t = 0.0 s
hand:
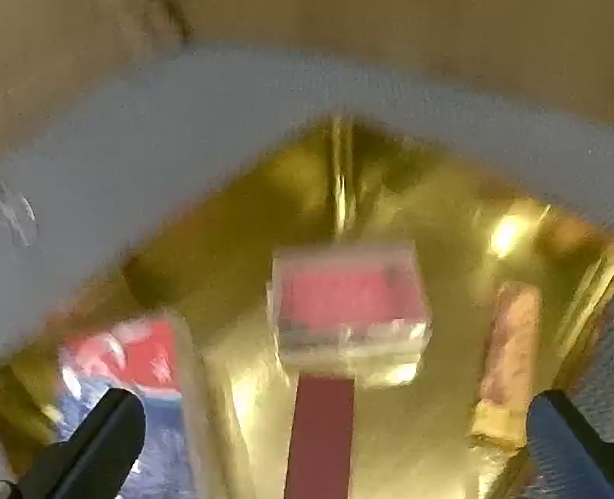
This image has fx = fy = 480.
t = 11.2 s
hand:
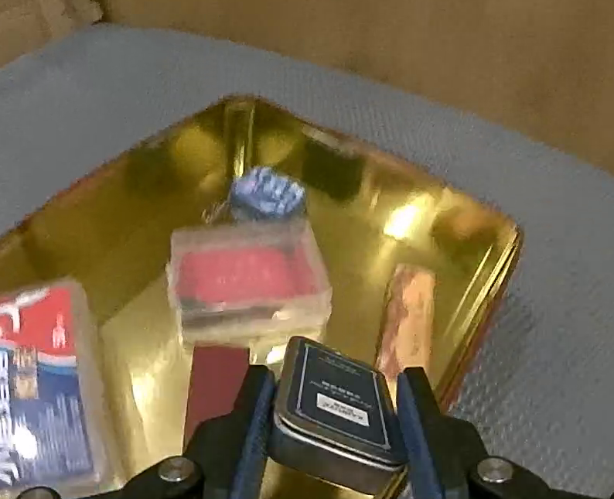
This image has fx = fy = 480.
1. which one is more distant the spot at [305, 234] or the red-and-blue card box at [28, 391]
Farther: the spot at [305, 234]
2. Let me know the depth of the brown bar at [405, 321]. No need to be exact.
The brown bar at [405, 321] sits about 194 mm away.
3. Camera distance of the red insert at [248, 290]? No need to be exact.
Its depth is about 199 mm.
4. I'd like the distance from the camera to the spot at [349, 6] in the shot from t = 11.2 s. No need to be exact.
The camera is 334 mm from the spot at [349, 6] in the shot from t = 11.2 s.
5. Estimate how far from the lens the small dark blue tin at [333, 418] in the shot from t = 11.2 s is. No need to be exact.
I'd estimate 106 mm.
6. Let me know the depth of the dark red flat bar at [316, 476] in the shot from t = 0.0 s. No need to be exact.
It's about 154 mm away.
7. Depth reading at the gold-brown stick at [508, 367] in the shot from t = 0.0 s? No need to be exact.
Somewhere near 186 mm.
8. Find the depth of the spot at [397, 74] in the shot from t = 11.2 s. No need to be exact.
The depth is 359 mm.
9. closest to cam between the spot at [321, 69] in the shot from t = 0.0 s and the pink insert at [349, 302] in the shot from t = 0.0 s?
The pink insert at [349, 302] in the shot from t = 0.0 s is the nearer one.
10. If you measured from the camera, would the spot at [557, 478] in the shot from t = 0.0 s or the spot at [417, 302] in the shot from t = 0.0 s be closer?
The spot at [557, 478] in the shot from t = 0.0 s is the nearer one.
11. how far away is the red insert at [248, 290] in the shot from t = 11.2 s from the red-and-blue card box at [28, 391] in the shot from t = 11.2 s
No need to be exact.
About 99 mm, straight-line.
